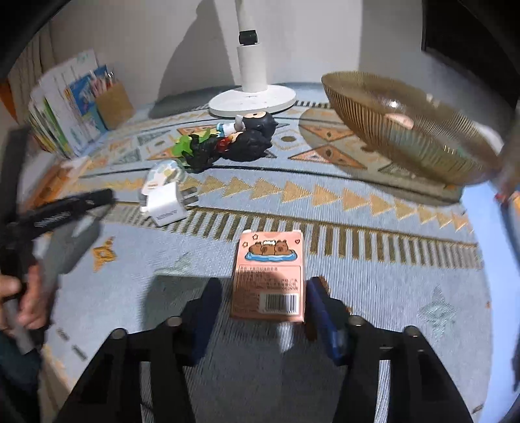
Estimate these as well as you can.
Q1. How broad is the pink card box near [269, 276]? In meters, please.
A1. 0.04m.

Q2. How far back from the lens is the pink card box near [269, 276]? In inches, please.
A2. 4in.

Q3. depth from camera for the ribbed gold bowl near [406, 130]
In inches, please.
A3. 4in.

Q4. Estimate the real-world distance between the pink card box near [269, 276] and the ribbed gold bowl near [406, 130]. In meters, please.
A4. 0.15m.

